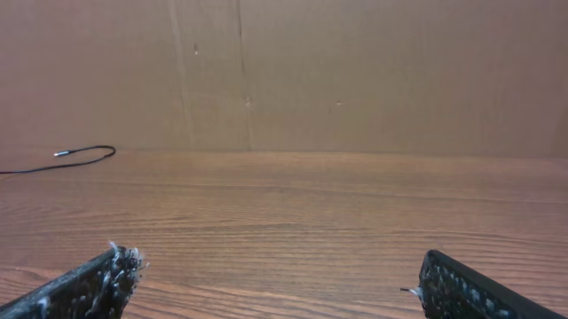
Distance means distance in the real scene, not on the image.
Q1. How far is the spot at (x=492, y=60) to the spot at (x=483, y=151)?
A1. about 0.18 m

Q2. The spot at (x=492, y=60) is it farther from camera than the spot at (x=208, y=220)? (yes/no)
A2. yes

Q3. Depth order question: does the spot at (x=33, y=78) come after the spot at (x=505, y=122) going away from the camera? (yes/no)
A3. yes

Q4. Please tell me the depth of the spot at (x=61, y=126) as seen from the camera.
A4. about 0.72 m

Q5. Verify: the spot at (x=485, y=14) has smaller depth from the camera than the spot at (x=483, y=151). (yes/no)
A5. yes

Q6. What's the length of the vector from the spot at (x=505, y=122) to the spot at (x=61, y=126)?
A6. about 1.00 m

